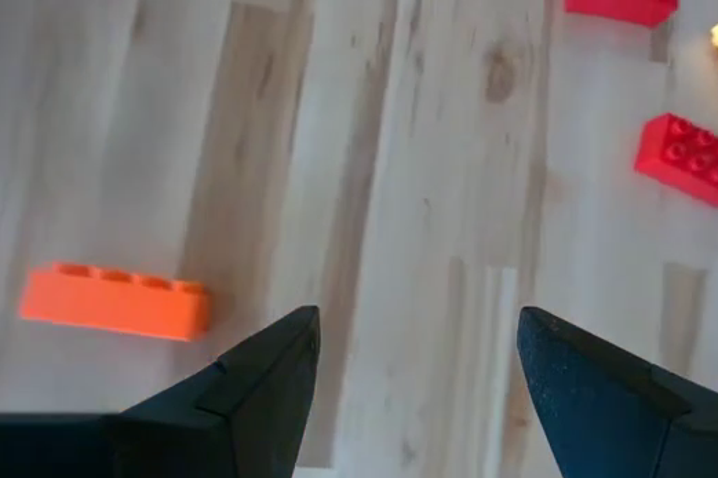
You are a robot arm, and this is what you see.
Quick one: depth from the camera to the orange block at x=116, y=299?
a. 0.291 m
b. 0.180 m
b. 0.180 m
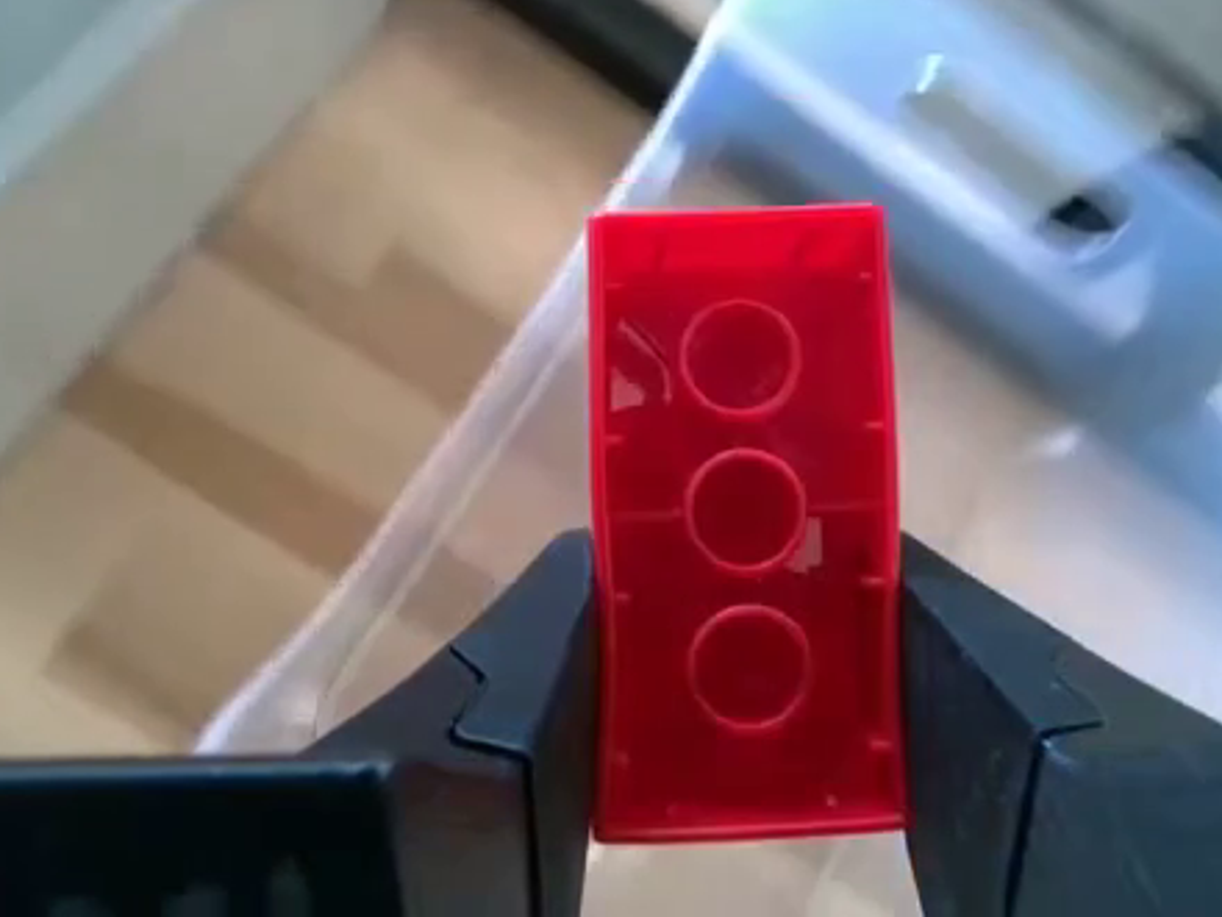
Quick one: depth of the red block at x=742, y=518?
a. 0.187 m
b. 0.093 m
b. 0.093 m
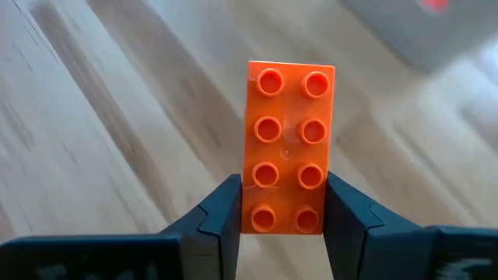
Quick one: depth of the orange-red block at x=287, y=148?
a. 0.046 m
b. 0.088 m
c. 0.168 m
b. 0.088 m
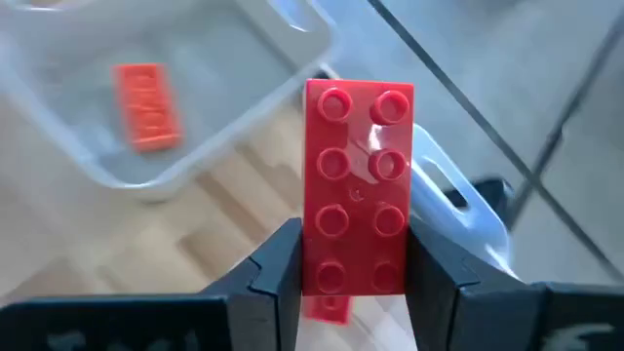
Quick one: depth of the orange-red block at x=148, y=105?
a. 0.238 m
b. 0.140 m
a. 0.238 m
